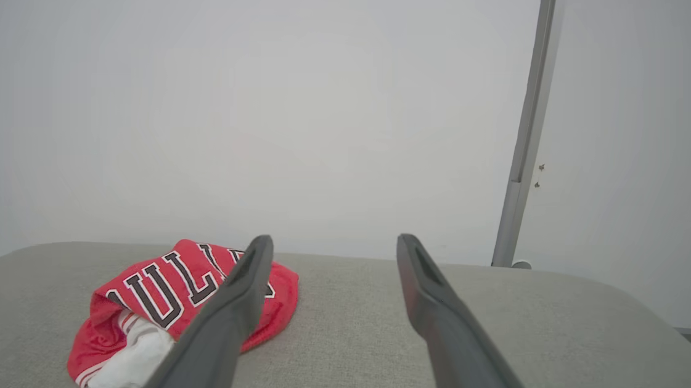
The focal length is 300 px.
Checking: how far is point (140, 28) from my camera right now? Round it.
53 centimetres
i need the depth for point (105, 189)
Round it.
64 centimetres
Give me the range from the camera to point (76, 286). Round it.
40 centimetres
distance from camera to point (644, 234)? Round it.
64 centimetres
